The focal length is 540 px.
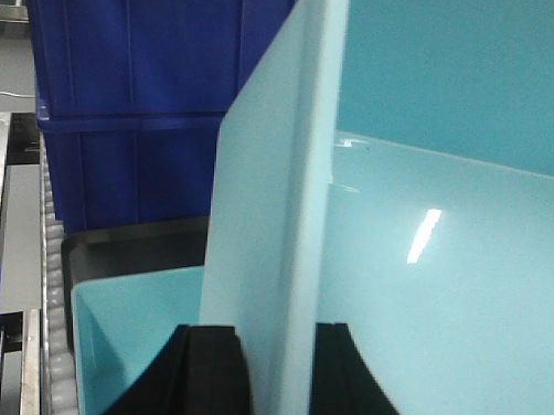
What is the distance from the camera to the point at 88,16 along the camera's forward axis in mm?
586

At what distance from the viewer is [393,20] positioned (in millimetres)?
183

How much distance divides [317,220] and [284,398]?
3.6cm

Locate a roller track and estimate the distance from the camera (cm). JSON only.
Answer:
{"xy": [51, 293], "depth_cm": 64.1}

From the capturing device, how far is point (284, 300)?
102 mm

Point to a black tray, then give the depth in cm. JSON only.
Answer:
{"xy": [132, 243], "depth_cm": 71.5}

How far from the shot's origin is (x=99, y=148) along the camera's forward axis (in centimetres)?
66.5

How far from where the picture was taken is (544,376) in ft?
0.695

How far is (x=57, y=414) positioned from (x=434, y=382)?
419 mm

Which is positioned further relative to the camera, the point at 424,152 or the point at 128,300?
the point at 128,300

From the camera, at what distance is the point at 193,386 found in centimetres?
9.8

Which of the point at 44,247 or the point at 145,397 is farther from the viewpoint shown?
the point at 44,247

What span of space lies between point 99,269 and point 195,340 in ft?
1.951

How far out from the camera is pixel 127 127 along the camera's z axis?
65.8cm

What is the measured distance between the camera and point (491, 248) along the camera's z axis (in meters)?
0.226

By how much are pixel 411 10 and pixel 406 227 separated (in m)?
0.080

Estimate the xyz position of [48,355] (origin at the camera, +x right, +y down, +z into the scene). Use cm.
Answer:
(-23.3, 15.1, 55.0)

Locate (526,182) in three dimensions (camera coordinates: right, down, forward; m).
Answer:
(0.110, -0.011, 0.247)

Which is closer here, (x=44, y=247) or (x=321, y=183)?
(x=321, y=183)
